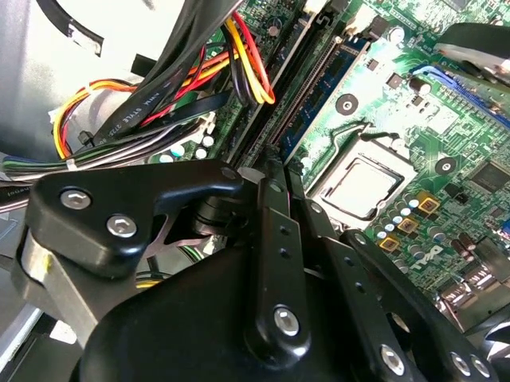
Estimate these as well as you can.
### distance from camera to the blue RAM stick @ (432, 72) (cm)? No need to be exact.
Approximately 14 cm

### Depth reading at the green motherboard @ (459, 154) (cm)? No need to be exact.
Approximately 18 cm

